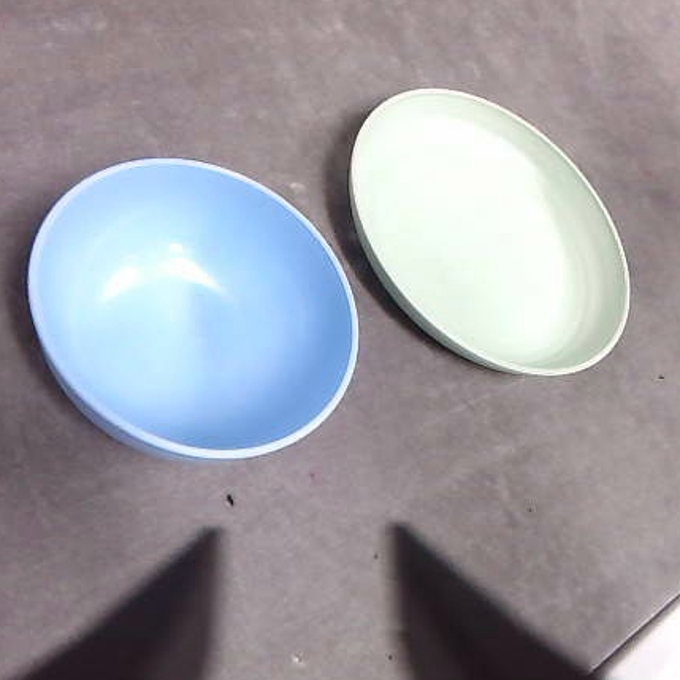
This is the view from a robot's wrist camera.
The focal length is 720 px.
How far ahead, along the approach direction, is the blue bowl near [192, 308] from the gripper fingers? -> 9 inches
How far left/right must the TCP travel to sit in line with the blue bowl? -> left: 2 inches
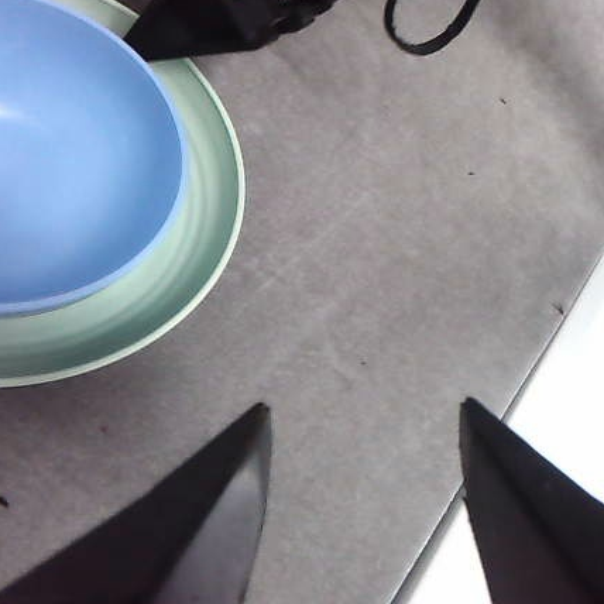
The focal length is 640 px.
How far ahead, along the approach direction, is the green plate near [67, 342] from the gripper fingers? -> 5 inches
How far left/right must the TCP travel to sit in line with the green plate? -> left: 5 inches
